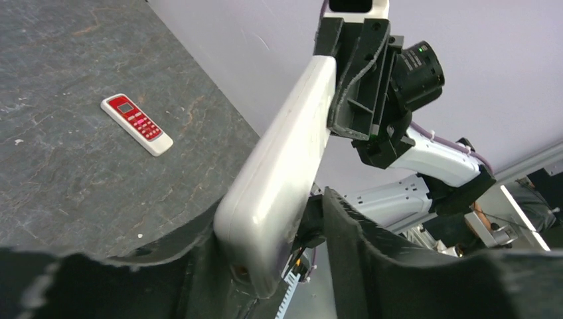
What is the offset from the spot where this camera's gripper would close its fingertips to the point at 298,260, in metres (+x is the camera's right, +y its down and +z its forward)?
(0.031, 0.211, 0.502)

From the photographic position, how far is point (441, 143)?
1.463 feet

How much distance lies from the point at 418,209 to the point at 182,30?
0.81 m

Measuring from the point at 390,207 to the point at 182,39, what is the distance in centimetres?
71.6

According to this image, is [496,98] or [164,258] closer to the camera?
[164,258]

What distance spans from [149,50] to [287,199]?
0.72 meters

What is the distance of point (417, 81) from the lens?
0.987 ft

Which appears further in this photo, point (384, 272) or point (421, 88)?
point (421, 88)

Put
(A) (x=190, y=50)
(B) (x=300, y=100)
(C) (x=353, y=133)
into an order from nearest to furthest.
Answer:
1. (B) (x=300, y=100)
2. (C) (x=353, y=133)
3. (A) (x=190, y=50)

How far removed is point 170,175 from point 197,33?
516 mm

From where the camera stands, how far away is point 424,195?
20.58 inches

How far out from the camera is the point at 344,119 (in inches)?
8.19

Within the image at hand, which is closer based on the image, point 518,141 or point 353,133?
point 353,133

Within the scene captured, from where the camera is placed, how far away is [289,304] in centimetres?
56.3

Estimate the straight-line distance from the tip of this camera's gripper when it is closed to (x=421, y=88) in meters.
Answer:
0.23

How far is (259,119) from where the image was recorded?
34.20 inches

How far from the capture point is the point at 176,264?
0.06 metres

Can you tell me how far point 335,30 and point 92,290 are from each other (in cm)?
25.1

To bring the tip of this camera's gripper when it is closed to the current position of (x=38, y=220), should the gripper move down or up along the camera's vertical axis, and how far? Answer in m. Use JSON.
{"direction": "down", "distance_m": 0.056}

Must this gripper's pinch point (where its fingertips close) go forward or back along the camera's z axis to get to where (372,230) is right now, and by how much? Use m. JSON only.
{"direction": "back", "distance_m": 0.056}

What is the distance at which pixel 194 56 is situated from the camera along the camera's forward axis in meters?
0.82

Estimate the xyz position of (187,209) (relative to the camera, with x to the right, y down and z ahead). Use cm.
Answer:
(-17.8, 9.0, 51.7)

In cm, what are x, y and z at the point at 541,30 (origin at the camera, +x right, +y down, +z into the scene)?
(53.3, -27.0, 59.2)

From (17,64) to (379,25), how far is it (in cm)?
53.3

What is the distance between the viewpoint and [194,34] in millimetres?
852

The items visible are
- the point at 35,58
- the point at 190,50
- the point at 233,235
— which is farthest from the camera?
the point at 190,50

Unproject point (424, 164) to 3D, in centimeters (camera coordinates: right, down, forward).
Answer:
(21.4, 0.7, 43.9)
